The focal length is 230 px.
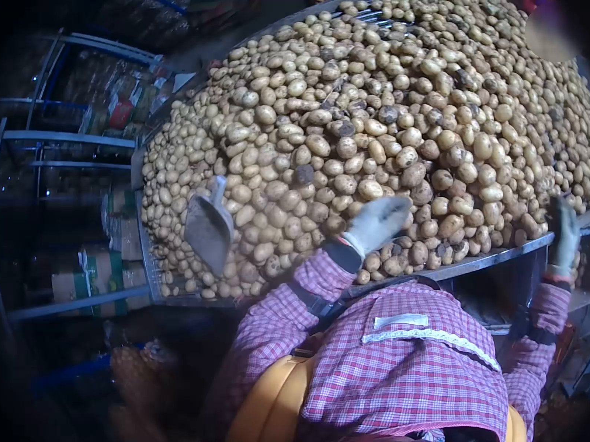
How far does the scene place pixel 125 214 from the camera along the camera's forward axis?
1191mm

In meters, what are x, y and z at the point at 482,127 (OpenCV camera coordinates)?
(0.465, -0.239, 0.381)

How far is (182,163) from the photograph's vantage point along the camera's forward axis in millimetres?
696

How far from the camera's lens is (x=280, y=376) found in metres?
0.195

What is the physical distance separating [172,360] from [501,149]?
1.778 m

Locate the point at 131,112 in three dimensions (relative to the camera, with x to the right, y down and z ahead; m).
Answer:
(-1.714, -1.146, 1.708)

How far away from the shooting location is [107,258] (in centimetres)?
104.7

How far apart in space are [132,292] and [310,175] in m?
1.403

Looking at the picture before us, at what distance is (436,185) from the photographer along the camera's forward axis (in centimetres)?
42.9

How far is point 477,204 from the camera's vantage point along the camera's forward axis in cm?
41.7

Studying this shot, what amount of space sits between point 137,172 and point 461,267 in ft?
4.628

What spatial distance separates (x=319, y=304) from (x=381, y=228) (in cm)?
17.3

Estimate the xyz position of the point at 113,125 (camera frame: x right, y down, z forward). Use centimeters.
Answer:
(-186.9, -100.2, 160.6)

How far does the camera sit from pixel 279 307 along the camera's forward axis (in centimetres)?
36.5

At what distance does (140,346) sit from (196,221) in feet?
3.646

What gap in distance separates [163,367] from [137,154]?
124.6 cm

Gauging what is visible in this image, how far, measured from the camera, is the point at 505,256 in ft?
1.188

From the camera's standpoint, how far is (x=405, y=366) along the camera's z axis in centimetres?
16.0
